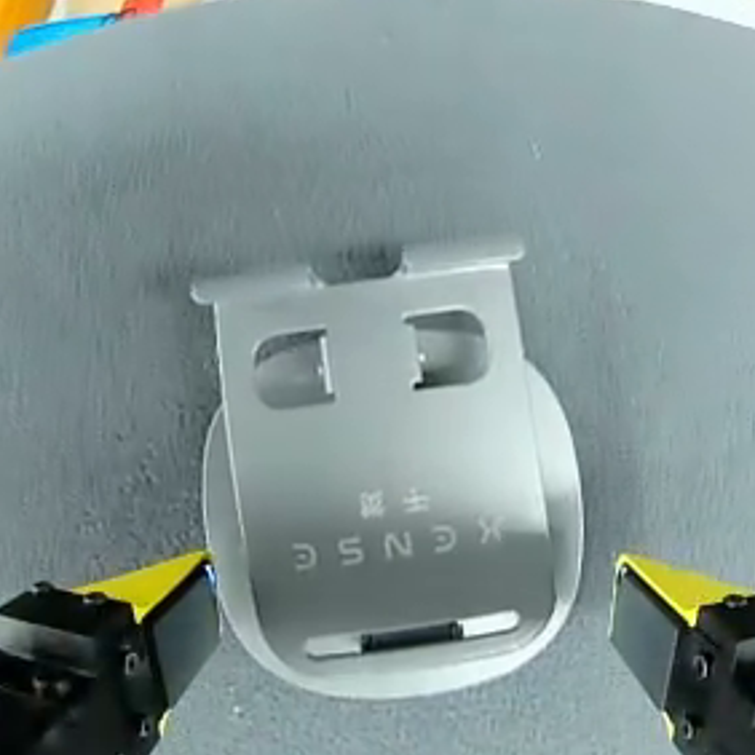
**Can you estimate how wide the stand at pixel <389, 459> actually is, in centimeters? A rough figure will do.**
8 cm

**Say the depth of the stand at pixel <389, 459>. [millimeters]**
103 mm

